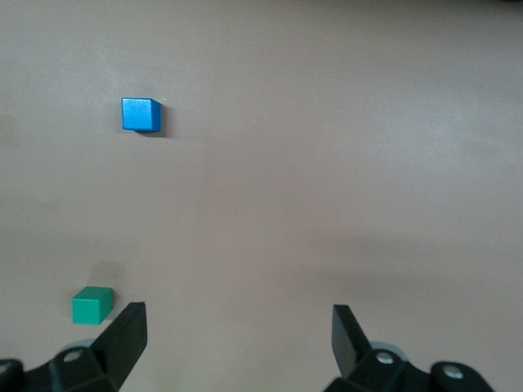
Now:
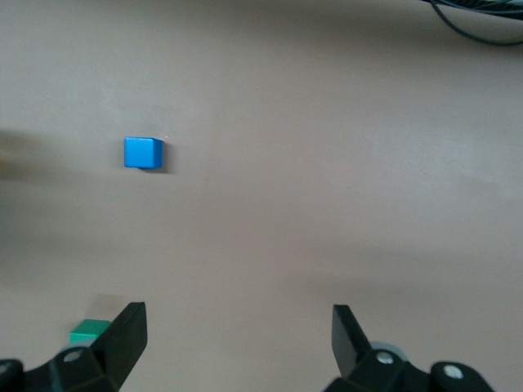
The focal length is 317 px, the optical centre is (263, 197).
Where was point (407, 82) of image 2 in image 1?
[413, 42]
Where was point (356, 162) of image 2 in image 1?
[359, 125]
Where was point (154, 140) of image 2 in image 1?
[152, 102]
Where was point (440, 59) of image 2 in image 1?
[447, 16]
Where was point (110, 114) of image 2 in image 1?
[106, 75]
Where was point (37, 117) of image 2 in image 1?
[30, 78]
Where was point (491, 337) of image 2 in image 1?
[490, 302]
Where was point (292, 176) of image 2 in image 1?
[293, 140]
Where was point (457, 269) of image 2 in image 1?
[459, 235]
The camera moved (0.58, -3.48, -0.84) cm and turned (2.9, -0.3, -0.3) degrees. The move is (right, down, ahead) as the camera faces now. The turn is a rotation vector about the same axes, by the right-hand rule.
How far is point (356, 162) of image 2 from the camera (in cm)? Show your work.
In image 1: (359, 125)
Lens distortion: small
Without the rotation = (359, 125) rotated by (-2.9, 0.3, 0.3) degrees = (360, 142)
Parallax in y = 142 - 162 = -20 px
Pixels from centre = 142 - 197 = -55 px
Depth = (focal length * move down - pixels from centre * move ahead) / parallax = (317 * (-3.48) - (-55) * (-0.84)) / (-20) = (-1103.16 - 46.2) / (-20) = -1149.36 / (-20) = 57.5 cm
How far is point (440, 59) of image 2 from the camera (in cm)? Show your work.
In image 1: (447, 16)
Lens distortion: small
Without the rotation = (447, 16) rotated by (-2.9, 0.3, 0.3) degrees = (445, 37)
Parallax in y = 37 - 59 = -22 px
Pixels from centre = 37 - 197 = -160 px
Depth = (focal length * move down - pixels from centre * move ahead) / parallax = (317 * (-3.48) - (-160) * (-0.84)) / (-22) = (-1103.16 - 134.4) / (-22) = -1237.56 / (-22) = 56.3 cm
